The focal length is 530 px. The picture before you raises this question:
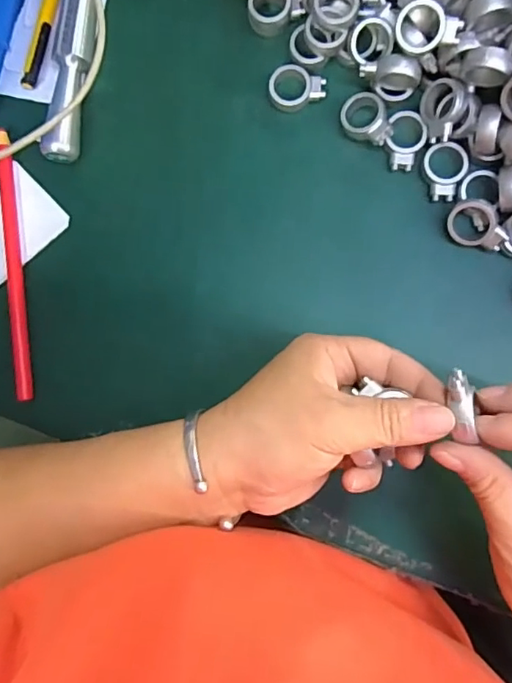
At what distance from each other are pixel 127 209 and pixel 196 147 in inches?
2.33

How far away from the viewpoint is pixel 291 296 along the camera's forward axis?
1.061ft

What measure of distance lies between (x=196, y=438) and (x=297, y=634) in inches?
3.43

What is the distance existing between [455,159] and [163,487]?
0.800 ft

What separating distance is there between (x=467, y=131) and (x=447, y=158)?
19 millimetres

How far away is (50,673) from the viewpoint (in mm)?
156

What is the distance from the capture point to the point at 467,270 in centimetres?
30.9

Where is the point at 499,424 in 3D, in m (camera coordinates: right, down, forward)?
(0.104, 0.035, 0.225)

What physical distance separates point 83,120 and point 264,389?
0.712ft

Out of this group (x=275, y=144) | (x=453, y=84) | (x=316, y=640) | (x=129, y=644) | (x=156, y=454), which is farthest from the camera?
(x=275, y=144)

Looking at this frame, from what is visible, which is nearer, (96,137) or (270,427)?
(270,427)

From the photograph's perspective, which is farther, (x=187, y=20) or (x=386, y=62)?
(x=187, y=20)

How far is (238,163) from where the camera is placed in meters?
0.323

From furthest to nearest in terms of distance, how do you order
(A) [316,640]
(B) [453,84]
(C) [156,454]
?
1. (B) [453,84]
2. (C) [156,454]
3. (A) [316,640]

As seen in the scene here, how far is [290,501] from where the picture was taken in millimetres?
253

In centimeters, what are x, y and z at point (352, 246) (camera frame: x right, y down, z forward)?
(5.9, -5.9, 31.9)

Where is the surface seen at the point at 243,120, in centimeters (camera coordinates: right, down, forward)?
(-0.8, -13.8, 32.1)

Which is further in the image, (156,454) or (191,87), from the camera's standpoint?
(191,87)

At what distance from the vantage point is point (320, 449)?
22.4 cm

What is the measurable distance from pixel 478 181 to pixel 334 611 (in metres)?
0.242

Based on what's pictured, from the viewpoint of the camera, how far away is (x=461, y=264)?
31.0 centimetres

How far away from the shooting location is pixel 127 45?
1.081ft

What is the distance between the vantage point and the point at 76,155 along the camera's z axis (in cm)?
32.3
